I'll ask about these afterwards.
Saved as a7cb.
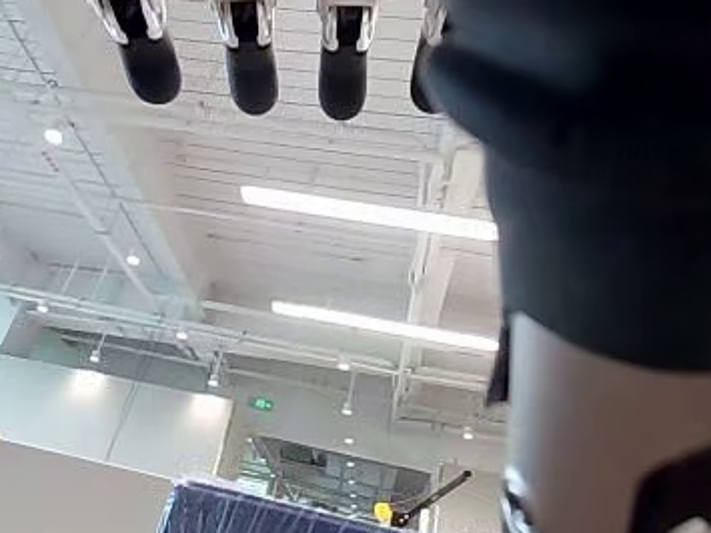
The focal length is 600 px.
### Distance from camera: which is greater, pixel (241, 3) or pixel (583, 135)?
pixel (241, 3)

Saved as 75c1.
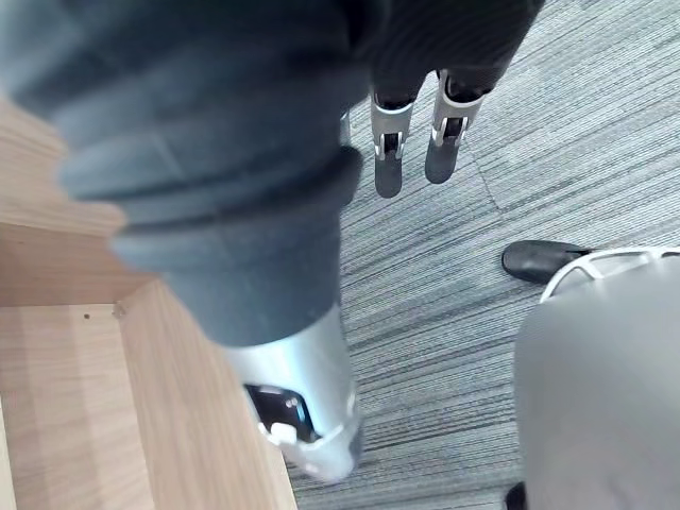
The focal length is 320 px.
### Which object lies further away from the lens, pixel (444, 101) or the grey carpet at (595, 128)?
the grey carpet at (595, 128)

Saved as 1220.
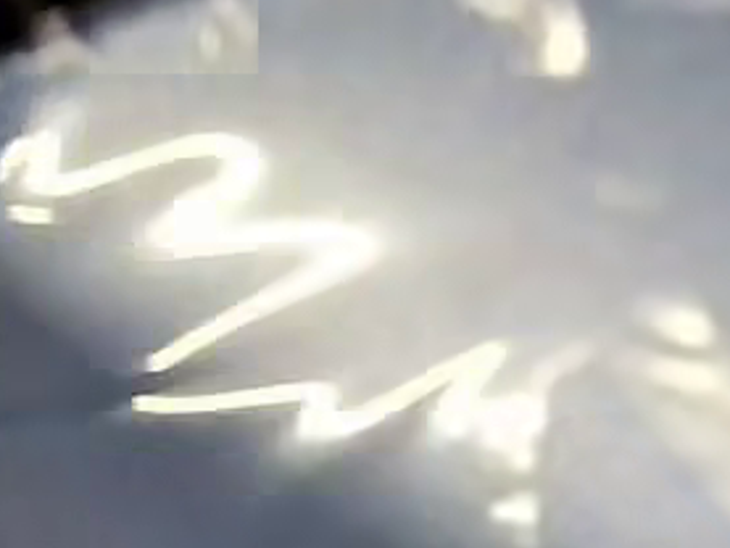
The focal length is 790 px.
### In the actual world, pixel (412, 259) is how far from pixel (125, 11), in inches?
1.7 in

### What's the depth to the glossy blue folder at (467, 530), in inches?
3.1 in

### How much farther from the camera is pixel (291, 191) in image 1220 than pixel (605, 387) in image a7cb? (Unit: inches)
1.2 in

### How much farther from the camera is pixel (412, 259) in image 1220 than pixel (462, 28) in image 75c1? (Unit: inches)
0.9 in

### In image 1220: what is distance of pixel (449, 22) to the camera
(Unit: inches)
3.4 in

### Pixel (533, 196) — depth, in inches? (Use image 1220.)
3.2 in

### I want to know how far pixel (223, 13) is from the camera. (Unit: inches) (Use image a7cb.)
6.3 in

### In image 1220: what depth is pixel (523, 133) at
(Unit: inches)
3.3 in

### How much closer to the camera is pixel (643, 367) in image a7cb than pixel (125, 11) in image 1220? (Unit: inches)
1.4 in

